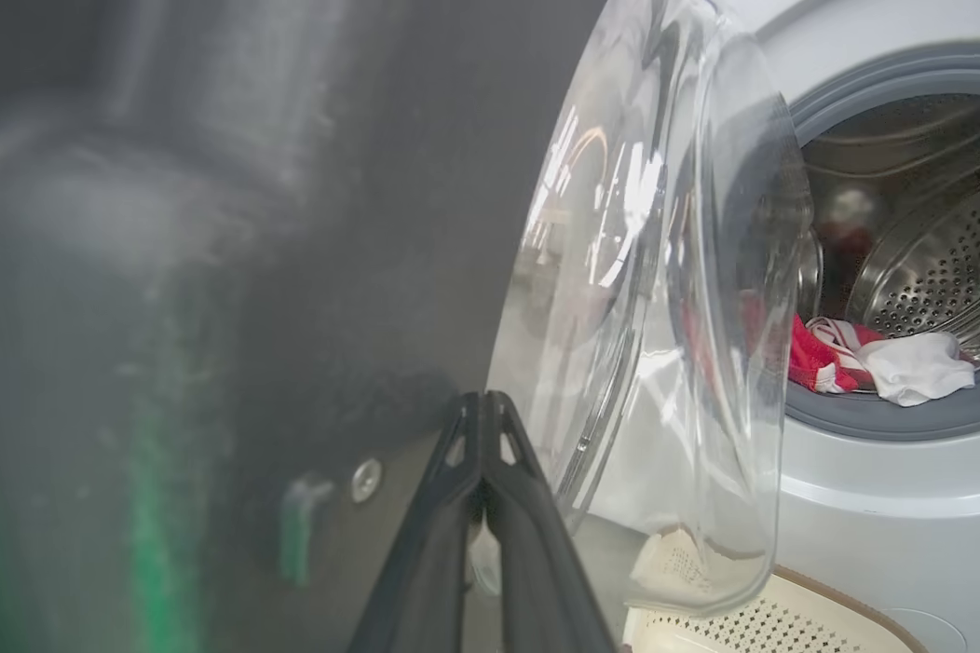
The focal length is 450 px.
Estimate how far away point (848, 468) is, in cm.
47.3
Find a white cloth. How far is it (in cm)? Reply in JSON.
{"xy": [913, 364], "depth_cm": 47.0}
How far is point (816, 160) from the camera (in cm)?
65.7
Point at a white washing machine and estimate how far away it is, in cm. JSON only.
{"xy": [938, 499], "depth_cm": 43.7}
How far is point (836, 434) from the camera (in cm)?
46.9
